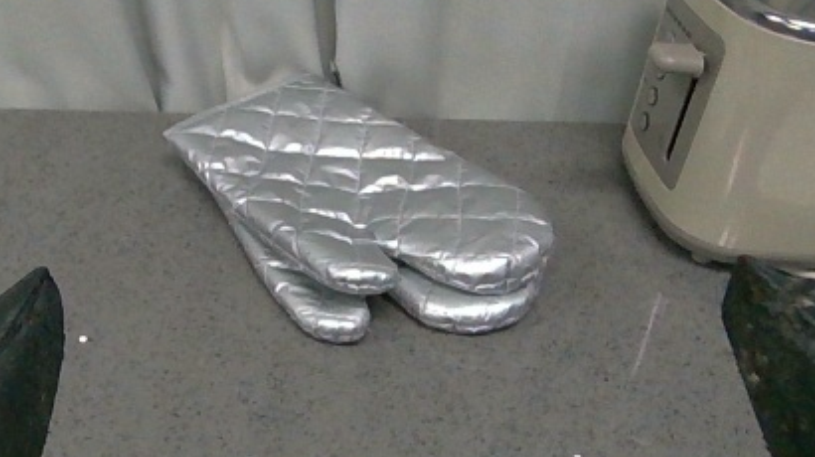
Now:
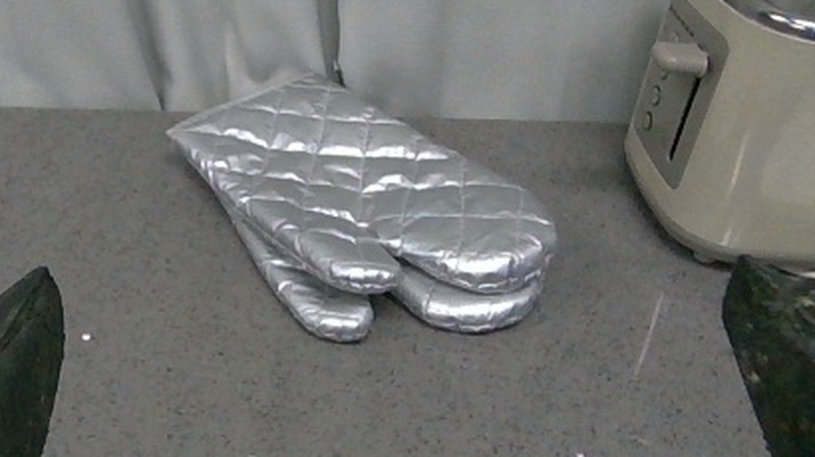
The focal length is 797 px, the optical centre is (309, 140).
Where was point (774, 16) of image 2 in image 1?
[770, 17]
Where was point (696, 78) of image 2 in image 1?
[693, 78]
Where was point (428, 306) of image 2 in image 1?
[425, 308]
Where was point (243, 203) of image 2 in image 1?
[240, 204]
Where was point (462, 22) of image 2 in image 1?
[459, 23]
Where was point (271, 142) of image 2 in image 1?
[268, 143]
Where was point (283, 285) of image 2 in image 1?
[280, 286]
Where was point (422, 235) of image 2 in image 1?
[419, 236]
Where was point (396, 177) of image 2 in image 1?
[393, 178]
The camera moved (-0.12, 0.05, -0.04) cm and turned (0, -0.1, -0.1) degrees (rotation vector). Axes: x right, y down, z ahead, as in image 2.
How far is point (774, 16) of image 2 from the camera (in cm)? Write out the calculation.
Match in image 1: (770, 17)
Lens distortion: small
Without the rotation = (770, 17) rotated by (0, 0.1, 0.1) degrees = (772, 18)
Disparity in x = 772 − 774 = -2 px, too small to triangulate
Depth by eye ≈ 44.1 cm
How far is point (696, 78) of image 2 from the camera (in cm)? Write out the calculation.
Match in image 1: (693, 78)
Lens distortion: small
Without the rotation = (693, 78) rotated by (0, 0.1, 0.1) degrees = (695, 79)
Disparity in x = 695 − 696 = -1 px, too small to triangulate
Depth by eye ≈ 49.9 cm
